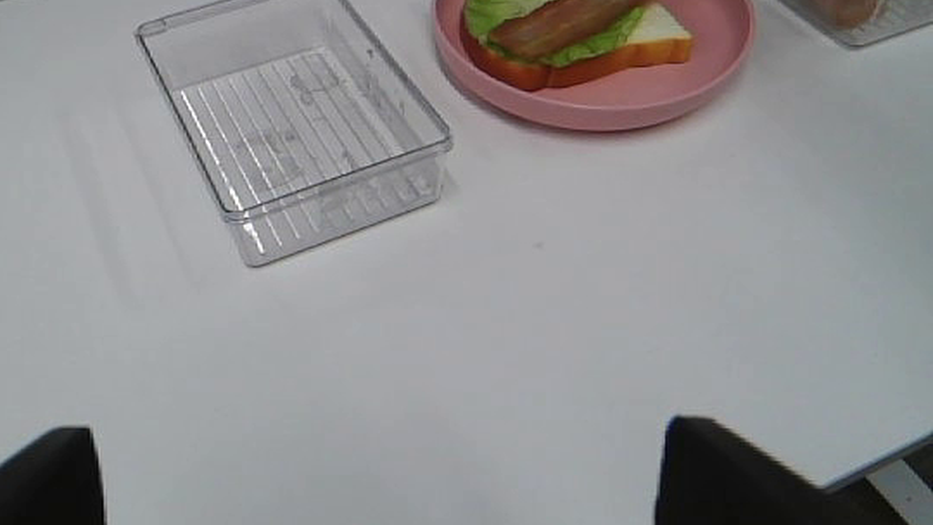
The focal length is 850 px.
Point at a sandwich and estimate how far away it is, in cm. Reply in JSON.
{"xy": [562, 23], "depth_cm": 55.5}
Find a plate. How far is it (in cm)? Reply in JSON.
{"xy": [709, 0], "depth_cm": 59.0}
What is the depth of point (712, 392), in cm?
40.9
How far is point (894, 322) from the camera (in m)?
0.432
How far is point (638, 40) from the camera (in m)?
0.552
